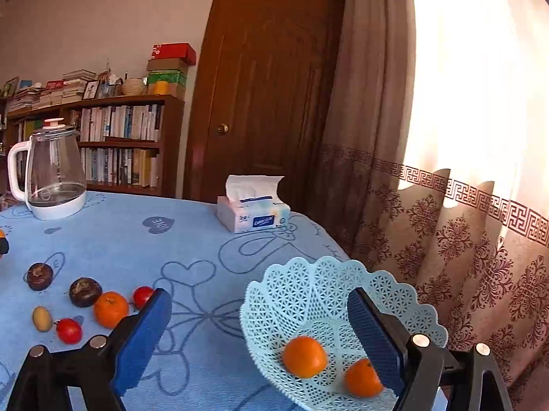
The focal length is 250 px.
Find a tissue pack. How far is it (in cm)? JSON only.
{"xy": [252, 206], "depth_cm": 46.4}
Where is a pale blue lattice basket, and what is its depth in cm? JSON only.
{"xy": [300, 297], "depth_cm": 28.0}
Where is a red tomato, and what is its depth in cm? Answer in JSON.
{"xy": [68, 329], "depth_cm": 16.5}
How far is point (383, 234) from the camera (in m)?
0.777
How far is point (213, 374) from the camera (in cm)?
18.5
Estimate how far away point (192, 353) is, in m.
0.203
